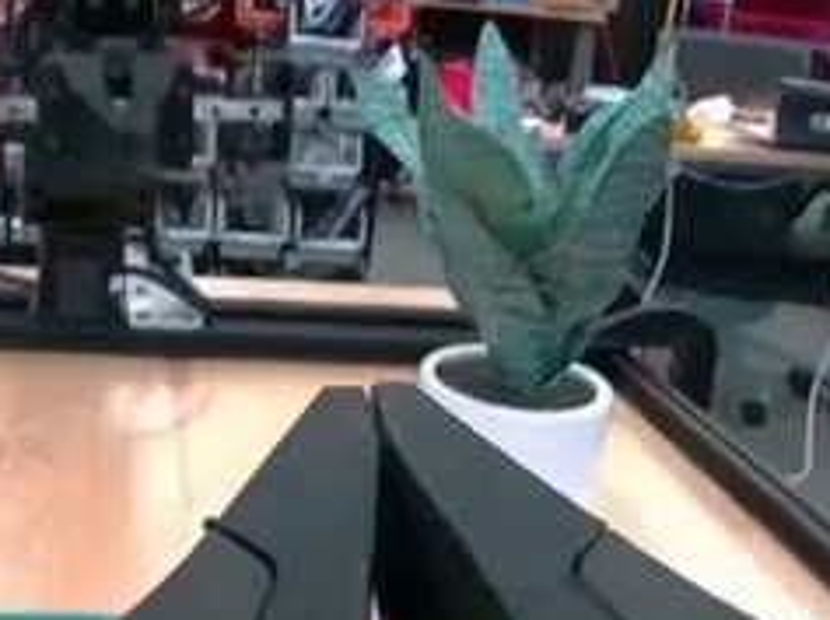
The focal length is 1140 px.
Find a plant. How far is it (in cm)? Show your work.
Location: (534, 218)
Edge pixels: (436, 244), (670, 126)
Apparent size = √((670 - 436)² + (244 - 126)²) = 262 px
Real size ≈ 11.2 cm
Distance from the camera = focal length · real size / apparent size = 1140 · 11.2 / 262 = 48.7 cm
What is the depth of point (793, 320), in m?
3.453
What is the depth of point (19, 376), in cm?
70.3
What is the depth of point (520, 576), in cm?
6.7
